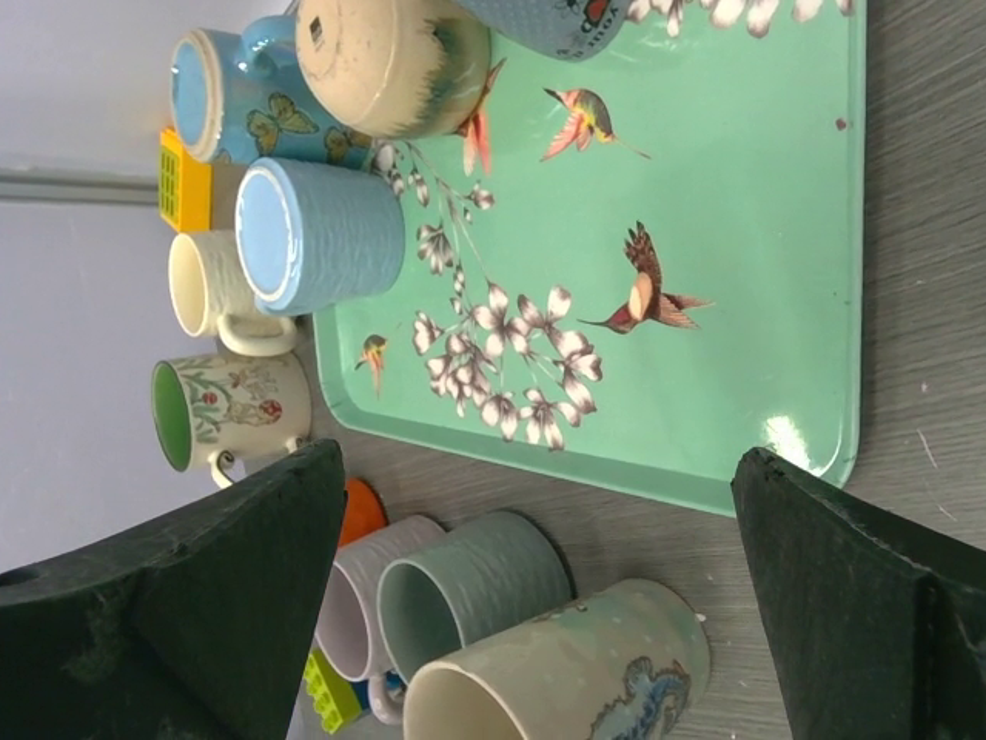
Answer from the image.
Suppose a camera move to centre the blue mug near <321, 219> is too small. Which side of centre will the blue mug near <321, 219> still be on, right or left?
Left.
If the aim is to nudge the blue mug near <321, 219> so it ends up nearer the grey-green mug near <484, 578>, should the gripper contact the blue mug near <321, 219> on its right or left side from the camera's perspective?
Left.
